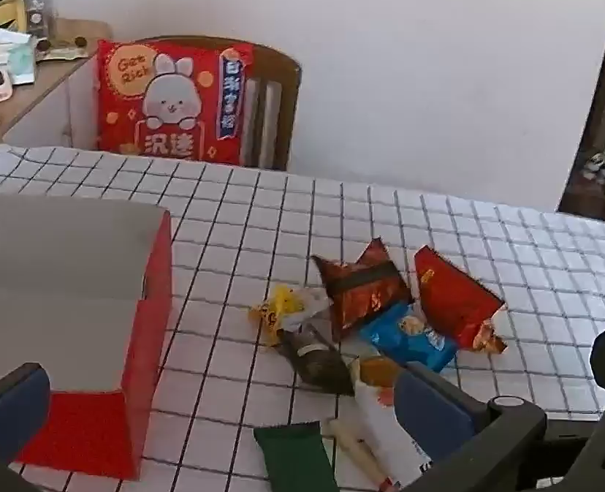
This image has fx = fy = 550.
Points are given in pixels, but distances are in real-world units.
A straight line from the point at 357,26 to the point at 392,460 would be 1070 millimetres long.
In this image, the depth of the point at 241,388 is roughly 441 millimetres.
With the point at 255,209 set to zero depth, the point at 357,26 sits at 539 millimetres.
